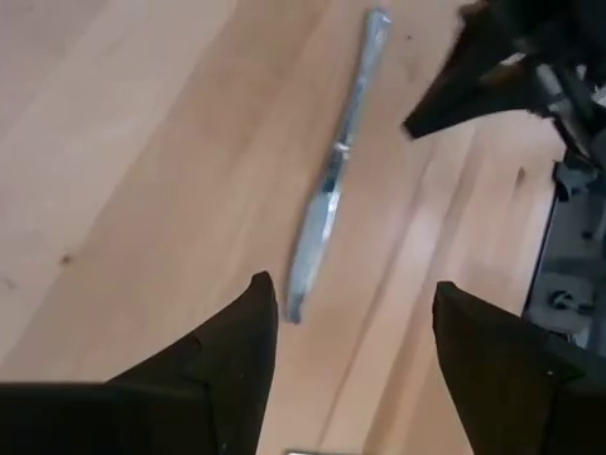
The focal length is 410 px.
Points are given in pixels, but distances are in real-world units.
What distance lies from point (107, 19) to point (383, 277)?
0.23 m

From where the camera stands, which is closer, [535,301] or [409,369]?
[409,369]

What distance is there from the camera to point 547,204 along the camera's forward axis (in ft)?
1.59

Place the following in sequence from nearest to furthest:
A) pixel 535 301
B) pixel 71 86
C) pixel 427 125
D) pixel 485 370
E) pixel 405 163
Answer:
pixel 485 370
pixel 71 86
pixel 427 125
pixel 405 163
pixel 535 301

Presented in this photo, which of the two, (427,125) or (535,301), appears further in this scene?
(535,301)

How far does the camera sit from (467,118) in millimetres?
248

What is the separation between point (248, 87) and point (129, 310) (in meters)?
0.13

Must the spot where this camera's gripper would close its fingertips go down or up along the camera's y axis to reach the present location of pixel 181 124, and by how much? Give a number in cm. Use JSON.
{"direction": "up", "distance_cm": 7.2}

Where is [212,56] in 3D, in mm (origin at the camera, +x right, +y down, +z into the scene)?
(-48, -91, 219)

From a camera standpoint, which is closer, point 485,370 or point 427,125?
point 485,370

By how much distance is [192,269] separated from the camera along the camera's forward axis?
0.22m

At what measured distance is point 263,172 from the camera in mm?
241

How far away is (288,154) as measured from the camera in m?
0.25

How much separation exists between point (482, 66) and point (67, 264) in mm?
238

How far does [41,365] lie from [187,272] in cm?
7.4

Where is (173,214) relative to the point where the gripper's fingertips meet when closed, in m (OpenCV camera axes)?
(-0.079, -0.027, 0.100)

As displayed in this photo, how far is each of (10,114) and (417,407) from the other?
1.119ft

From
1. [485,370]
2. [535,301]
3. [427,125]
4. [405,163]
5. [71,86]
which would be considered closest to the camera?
[485,370]

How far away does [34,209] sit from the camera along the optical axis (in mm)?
174

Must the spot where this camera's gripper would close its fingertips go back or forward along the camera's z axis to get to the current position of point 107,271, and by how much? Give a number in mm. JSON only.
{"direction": "forward", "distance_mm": 83}

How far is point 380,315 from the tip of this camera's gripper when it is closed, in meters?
0.21

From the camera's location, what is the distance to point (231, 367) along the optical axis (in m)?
0.07

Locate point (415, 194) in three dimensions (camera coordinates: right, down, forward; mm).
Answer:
(91, -27, 327)

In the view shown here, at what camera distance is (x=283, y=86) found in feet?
0.81

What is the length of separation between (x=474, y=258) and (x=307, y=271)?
0.665ft

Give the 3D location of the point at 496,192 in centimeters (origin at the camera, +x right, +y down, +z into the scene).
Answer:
(19.7, -3.5, 40.7)

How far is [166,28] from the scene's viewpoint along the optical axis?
20.3cm
